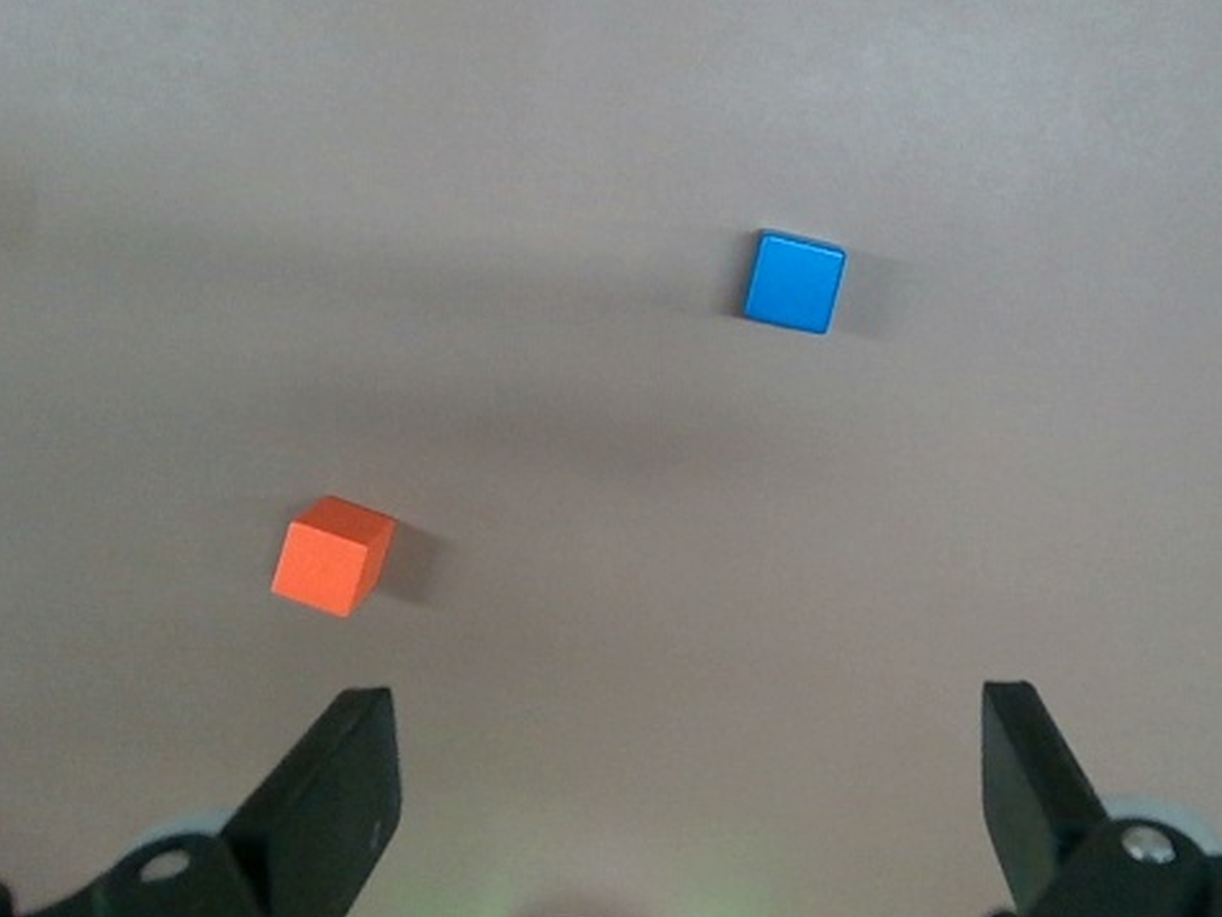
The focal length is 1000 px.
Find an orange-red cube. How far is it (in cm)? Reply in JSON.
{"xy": [335, 545], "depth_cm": 60.4}
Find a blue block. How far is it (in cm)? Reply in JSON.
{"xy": [797, 270], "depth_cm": 57.3}
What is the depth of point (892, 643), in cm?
66.2
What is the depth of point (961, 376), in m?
0.63
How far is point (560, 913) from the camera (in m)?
0.70
